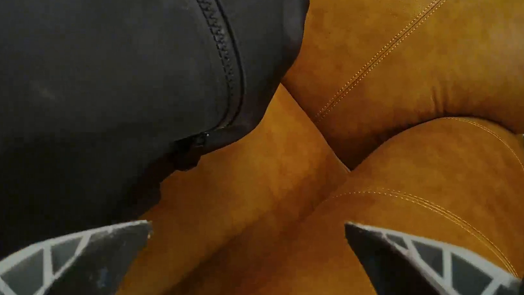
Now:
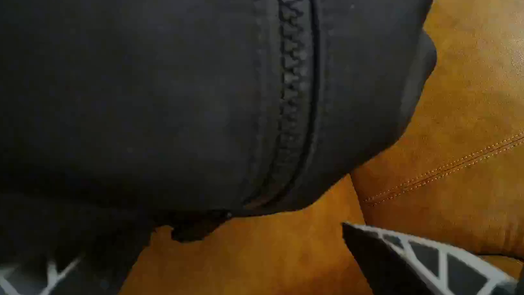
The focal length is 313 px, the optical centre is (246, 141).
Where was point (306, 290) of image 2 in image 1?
[292, 196]
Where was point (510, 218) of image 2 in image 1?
[432, 85]
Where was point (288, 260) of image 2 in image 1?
[270, 178]
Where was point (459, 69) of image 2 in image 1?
out of view
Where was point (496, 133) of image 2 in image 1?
[397, 23]
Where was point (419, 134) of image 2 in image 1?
[337, 46]
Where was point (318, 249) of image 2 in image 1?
[290, 163]
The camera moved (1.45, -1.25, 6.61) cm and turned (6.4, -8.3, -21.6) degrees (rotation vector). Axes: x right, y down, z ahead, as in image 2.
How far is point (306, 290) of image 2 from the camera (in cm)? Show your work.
Match in image 1: (292, 196)
Lens distortion: too large to triangulate
Depth ≈ 30.6 cm
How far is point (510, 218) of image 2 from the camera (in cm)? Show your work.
Match in image 1: (432, 85)
Lens distortion: too large to triangulate
Depth ≈ 37.0 cm
